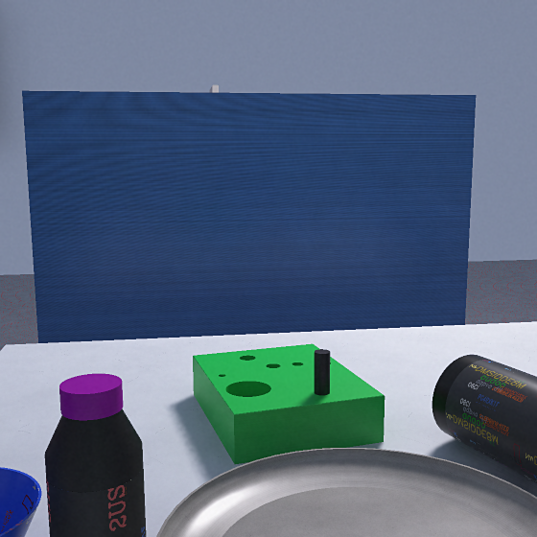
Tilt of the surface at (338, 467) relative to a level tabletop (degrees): 23
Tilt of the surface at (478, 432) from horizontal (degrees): 81
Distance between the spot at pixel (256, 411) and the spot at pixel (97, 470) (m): 0.18
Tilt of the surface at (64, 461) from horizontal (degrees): 64
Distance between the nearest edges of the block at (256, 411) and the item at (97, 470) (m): 0.13
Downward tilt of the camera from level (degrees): 10
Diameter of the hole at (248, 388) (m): 0.04
